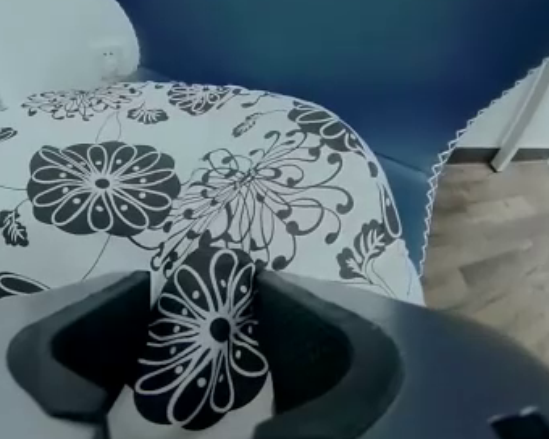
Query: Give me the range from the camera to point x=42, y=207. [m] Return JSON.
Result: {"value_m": 0.085}
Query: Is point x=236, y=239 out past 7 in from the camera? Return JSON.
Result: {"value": false}
